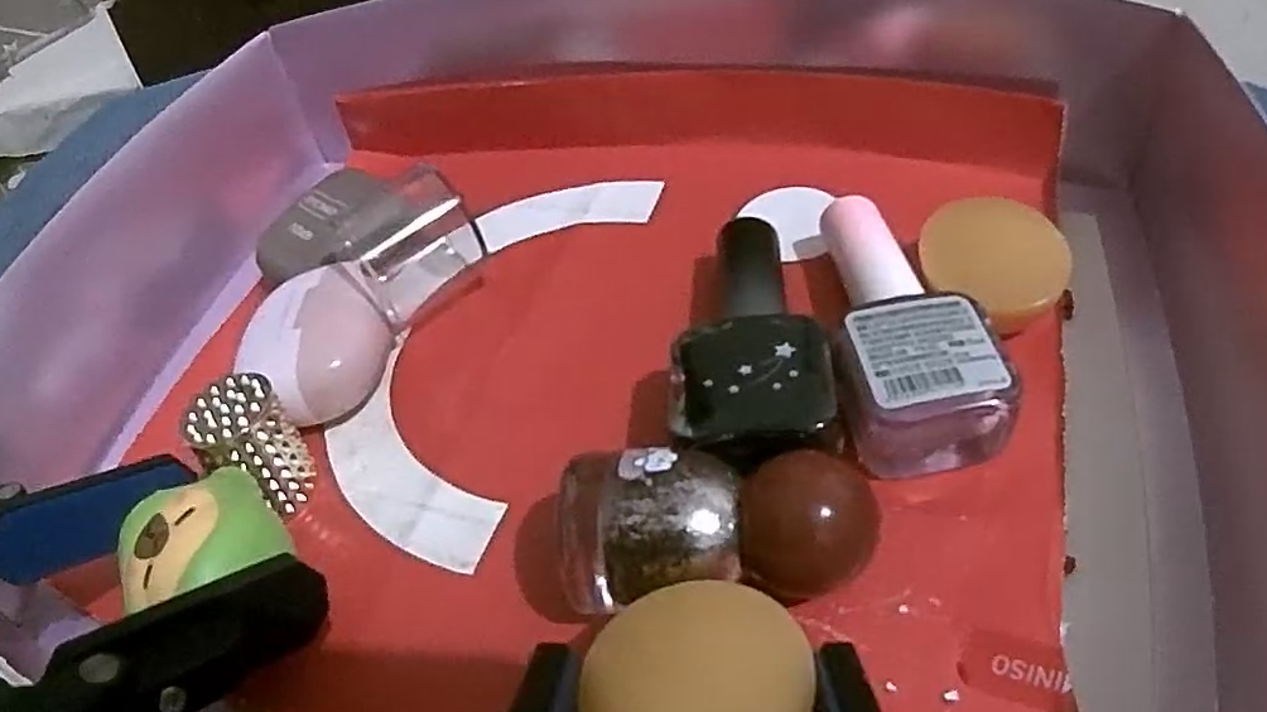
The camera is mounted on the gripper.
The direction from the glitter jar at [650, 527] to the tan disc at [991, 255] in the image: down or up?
up

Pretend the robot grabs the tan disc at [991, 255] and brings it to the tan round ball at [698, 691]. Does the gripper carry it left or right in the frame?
left

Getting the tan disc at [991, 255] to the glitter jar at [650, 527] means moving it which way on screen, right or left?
left

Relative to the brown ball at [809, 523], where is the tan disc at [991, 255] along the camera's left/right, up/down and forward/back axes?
right by 2.0 inches, up by 2.4 inches and forward by 1.5 inches

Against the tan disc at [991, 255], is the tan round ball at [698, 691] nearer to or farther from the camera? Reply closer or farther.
closer

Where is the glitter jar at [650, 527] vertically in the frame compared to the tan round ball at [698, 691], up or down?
up

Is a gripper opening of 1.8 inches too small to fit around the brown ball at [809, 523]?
no

